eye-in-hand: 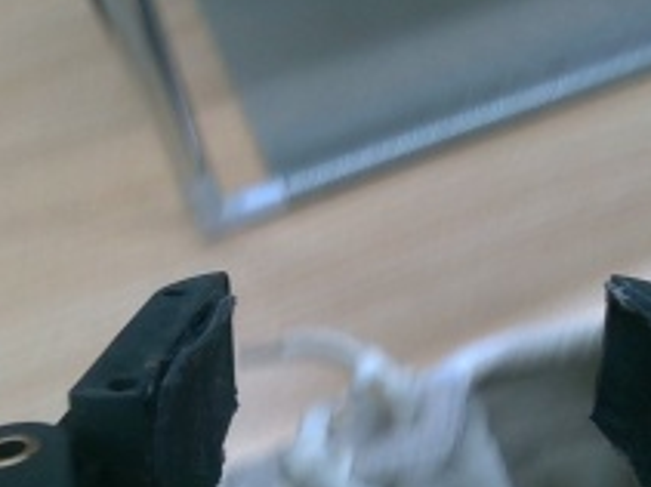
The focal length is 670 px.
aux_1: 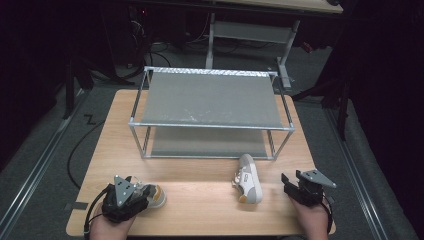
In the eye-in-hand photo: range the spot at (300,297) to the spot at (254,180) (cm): 6.2
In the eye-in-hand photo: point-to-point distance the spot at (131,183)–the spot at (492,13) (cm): 17.9
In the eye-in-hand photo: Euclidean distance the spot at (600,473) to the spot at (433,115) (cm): 15.6
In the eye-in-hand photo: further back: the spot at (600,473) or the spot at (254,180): spot at (254,180)
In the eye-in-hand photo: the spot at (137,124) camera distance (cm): 30.7
